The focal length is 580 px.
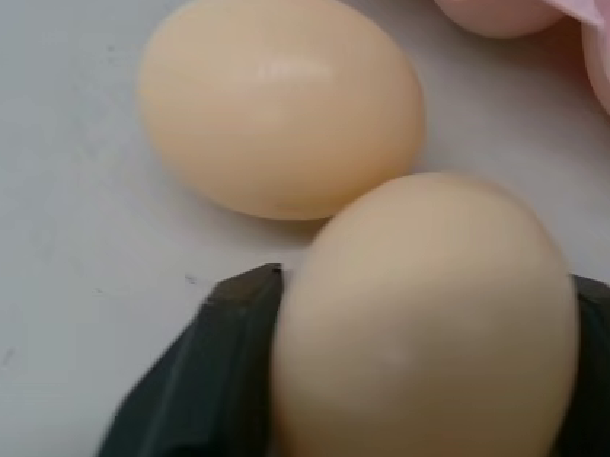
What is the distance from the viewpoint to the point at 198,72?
0.295 feet

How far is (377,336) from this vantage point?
0.221 feet

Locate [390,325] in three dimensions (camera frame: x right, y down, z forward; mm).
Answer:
(10, 12, 67)

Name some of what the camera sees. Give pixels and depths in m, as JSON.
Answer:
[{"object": "free egg", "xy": [278, 99], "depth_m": 0.086}]

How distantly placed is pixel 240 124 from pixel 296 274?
2.4 centimetres

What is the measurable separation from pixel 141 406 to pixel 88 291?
0.136 feet

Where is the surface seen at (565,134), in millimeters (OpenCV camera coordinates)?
(54, -19, 115)

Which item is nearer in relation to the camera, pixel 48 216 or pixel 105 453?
pixel 105 453

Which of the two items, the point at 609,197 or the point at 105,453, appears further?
the point at 609,197

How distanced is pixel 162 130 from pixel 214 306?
0.106ft

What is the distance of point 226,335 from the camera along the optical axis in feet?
0.240

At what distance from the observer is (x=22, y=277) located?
10.5 centimetres

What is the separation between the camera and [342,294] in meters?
0.072

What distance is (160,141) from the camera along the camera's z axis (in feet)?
0.317

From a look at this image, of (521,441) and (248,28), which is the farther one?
(248,28)

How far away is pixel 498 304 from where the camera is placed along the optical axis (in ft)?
0.222

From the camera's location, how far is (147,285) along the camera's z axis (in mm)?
102
